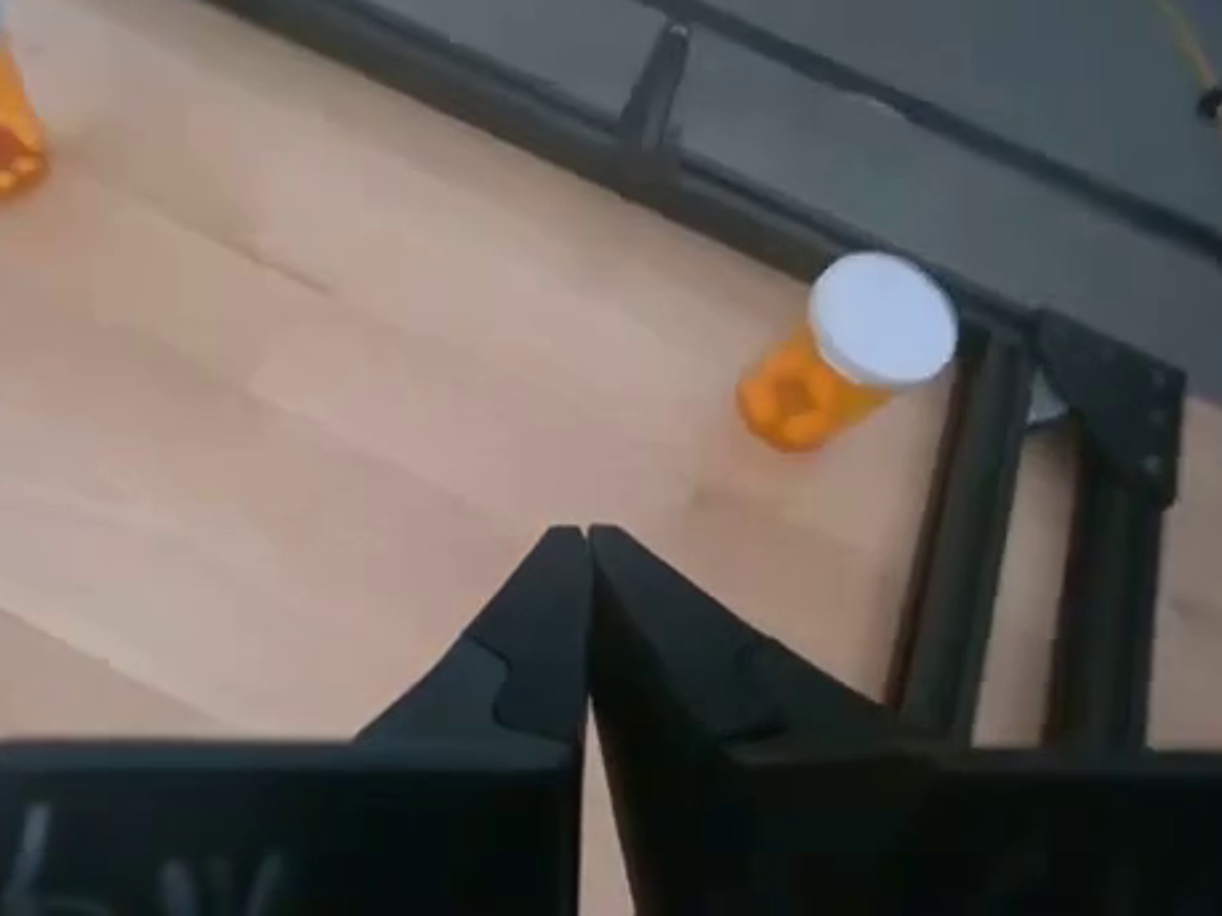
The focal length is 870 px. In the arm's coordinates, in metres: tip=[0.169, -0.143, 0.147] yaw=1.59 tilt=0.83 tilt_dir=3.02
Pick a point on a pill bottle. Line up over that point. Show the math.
Pill bottle: at (874, 342)
Spot straight below the gripper: (440, 742)
Offset right in the picture ≈ 0.124 m
Offset up in the picture ≈ 0.111 m
Picture right, in the arm's axes = (cos(yaw), sin(yaw)) = (cos(1.59), sin(1.59)) = (-0.019, 1.000)
Picture up, in the arm's axes = (-sin(yaw), cos(yaw)) = (-1.000, -0.019)
Move = offset right × picture right + offset up × picture up = 0.124 × (-0.019, 1.000) + 0.111 × (-1.000, -0.019) = (-0.113, 0.122) m
Target = tip + move = (0.169, -0.143) + (-0.113, 0.122) = (0.056, -0.021) m
Length of the move = √((-0.113)² + 0.122²) = 0.166 m
Already lined up (within 0.02 m)? 0.166 ≥ 0.02, so no
